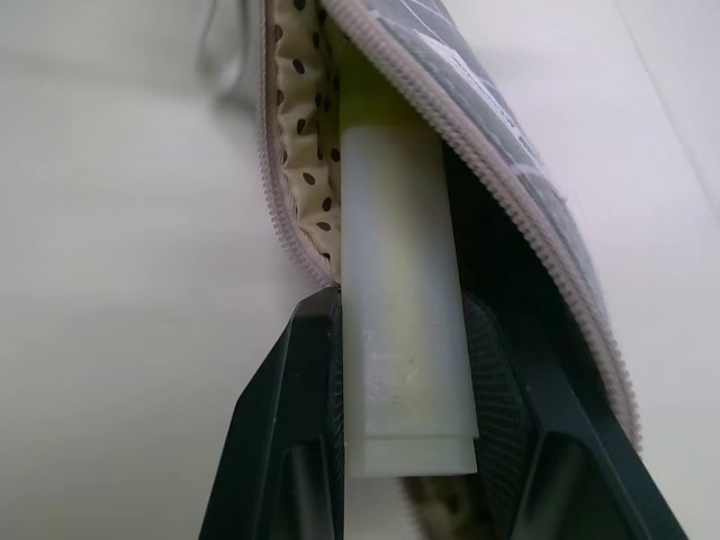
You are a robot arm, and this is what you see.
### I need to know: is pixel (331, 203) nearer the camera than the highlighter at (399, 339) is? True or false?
False.

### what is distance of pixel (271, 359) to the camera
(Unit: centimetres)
Depth: 6.7 cm.

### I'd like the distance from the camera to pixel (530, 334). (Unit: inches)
Estimated at 2.7 in.

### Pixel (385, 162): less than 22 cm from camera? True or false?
True.

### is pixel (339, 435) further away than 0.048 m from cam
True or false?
True.

